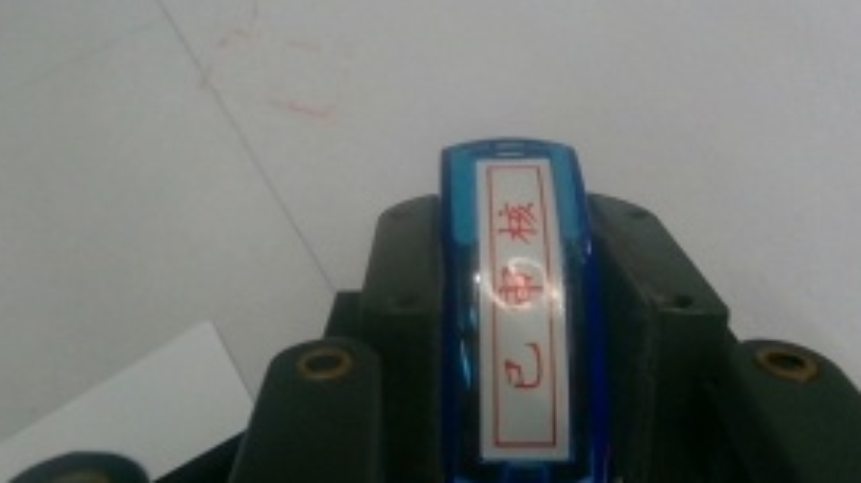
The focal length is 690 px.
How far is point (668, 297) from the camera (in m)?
0.075
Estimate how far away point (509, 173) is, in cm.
9.0
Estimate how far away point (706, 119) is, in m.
0.194
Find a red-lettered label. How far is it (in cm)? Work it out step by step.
Location: (522, 316)
Edges: (519, 160), (526, 459)
Span in the image = sqrt((526 - 519)**2 + (459 - 160)**2) = 299 px
True span ~ 3.7 cm
Distance from the camera = focal length * true span / span in the image = 690 * 3.7 / 299 = 8.5 cm
